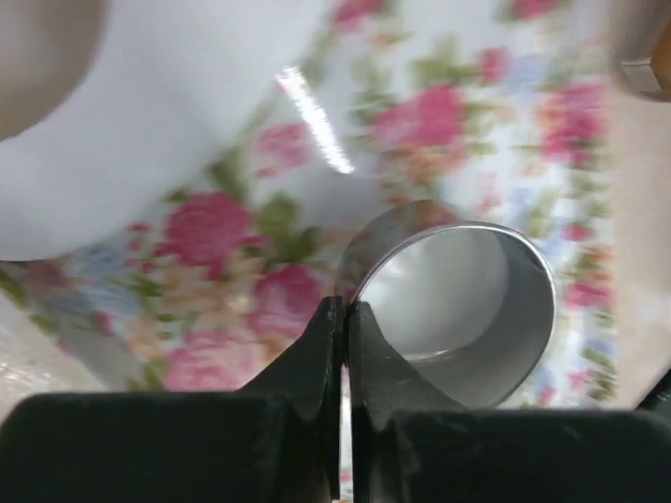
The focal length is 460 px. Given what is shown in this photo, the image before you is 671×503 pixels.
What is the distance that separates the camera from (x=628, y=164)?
0.250 meters

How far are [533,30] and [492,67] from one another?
0.082 ft

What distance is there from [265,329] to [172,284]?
0.037m

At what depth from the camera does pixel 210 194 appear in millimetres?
136

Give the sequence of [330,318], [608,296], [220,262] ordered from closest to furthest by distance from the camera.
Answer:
[330,318]
[220,262]
[608,296]

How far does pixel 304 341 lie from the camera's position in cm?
10.5

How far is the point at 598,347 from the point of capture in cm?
28.2

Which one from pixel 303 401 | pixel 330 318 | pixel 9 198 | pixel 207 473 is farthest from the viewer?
pixel 330 318

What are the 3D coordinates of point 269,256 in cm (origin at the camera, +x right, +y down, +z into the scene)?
(-2.2, 0.2, 15.2)

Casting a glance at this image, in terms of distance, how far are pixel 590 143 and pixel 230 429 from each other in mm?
239

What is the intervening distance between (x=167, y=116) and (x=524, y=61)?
147mm

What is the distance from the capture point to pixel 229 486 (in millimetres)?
30

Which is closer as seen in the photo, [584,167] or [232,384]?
[232,384]

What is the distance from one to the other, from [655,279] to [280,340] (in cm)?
28.6

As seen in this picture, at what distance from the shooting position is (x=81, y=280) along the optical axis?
0.126 meters

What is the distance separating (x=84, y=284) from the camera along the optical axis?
0.416 ft

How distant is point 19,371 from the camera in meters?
0.127

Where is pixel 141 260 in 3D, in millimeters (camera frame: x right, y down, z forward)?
(-55, 3, 132)

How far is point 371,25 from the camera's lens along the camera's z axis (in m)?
0.144

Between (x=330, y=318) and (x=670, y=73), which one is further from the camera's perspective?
(x=670, y=73)

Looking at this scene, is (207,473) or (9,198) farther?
(9,198)

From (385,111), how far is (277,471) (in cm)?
14.1

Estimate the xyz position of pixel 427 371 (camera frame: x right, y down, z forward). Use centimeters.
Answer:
(3.3, 4.3, 16.6)
